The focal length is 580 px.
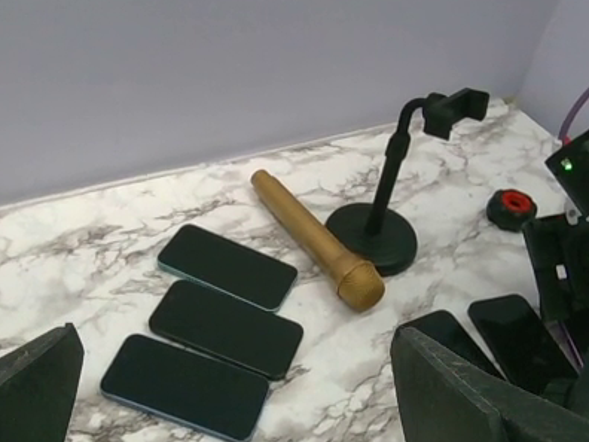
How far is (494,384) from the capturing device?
0.339 ft

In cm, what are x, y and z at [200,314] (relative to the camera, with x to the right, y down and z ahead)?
(-9.6, 9.5, 58.0)

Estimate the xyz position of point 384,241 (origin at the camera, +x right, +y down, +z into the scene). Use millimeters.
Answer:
(103, 25, 683)

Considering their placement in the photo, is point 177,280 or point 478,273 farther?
point 478,273

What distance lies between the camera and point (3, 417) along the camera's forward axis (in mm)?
101

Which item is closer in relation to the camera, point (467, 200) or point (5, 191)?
point (5, 191)

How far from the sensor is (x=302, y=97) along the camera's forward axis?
79.7 centimetres

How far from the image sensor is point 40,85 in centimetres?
61.2

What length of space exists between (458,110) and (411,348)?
45.6cm

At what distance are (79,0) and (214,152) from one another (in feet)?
0.86

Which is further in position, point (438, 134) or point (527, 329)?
point (527, 329)

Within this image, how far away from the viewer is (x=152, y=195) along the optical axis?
0.72 metres

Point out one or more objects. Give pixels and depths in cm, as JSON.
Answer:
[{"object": "wooden rod", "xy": [319, 240], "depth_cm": 64.8}]

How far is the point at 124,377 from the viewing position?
20.28 inches

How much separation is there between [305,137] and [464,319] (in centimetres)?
35.3

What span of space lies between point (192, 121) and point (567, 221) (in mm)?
439

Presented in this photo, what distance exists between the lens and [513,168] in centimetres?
85.3

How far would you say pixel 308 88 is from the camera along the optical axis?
791 millimetres
